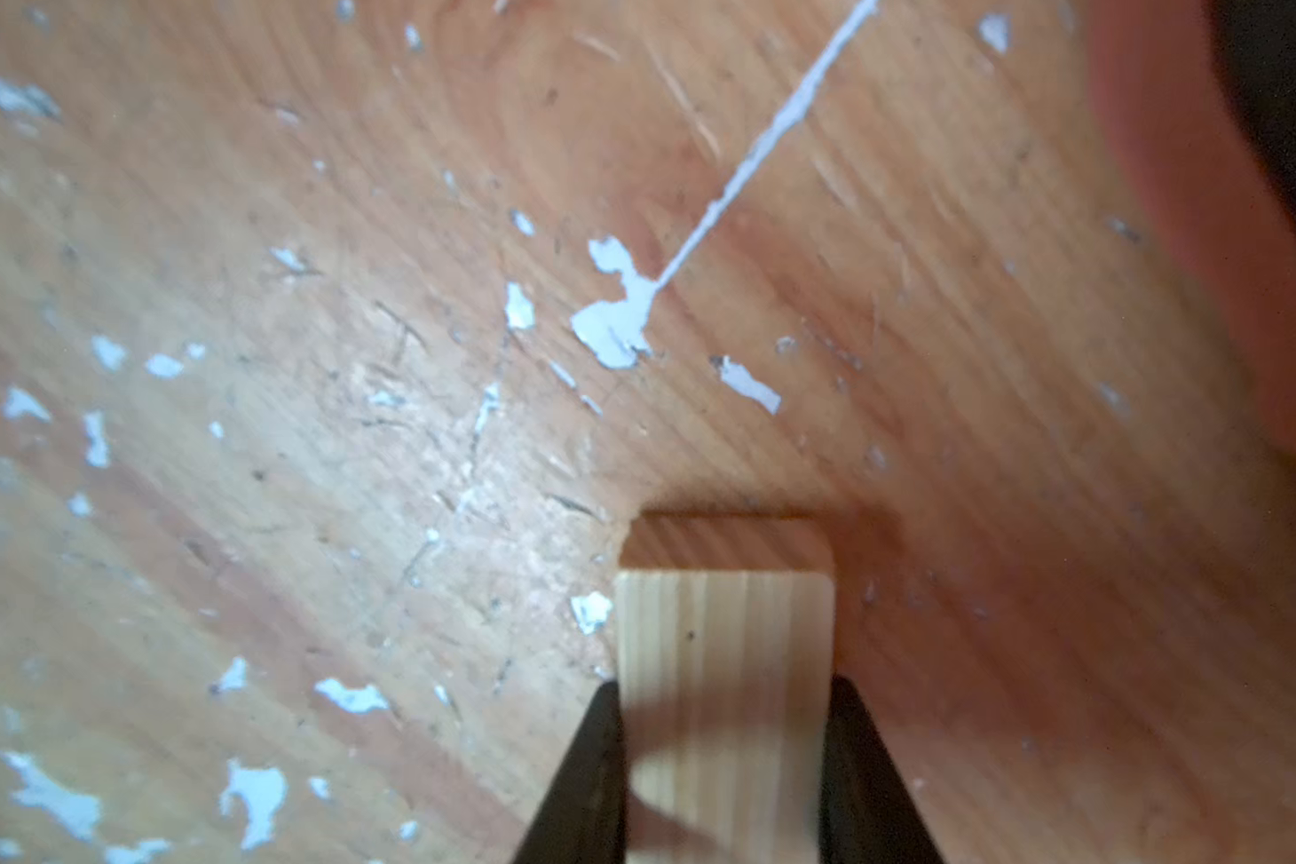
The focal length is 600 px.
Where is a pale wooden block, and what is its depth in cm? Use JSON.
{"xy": [723, 593], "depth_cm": 7.8}
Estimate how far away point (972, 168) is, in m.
0.08
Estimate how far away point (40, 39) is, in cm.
8.1
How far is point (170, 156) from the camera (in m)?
0.09
